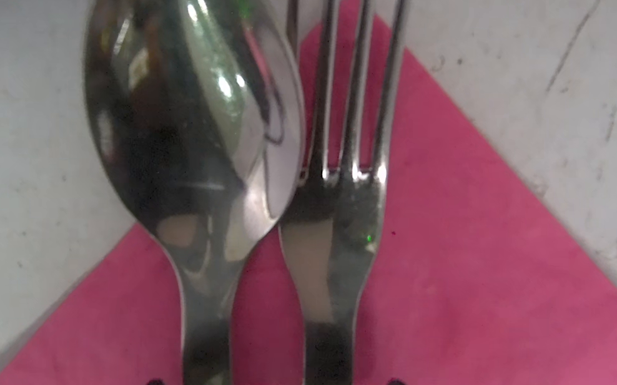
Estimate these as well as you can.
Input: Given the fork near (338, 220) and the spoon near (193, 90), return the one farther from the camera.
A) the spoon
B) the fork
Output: B)
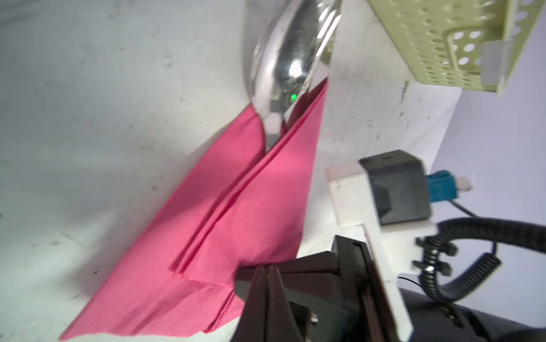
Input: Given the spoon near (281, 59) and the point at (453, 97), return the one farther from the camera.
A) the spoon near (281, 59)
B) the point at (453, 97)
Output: B)
